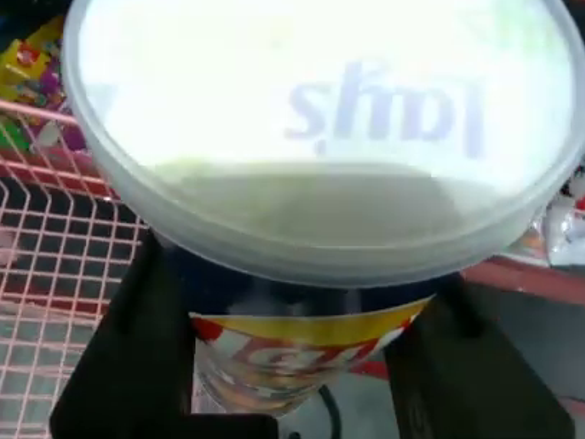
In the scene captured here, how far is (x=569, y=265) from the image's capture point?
2.342 ft

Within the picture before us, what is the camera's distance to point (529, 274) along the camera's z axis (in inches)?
27.65

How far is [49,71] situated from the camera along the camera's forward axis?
0.651 metres

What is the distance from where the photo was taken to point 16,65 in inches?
25.21

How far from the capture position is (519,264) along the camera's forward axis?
694mm

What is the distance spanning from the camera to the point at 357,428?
1004 millimetres

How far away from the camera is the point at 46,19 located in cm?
70.8

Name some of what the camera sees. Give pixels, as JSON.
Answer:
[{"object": "white lid", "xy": [326, 105]}]

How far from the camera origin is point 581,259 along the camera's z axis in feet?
2.350
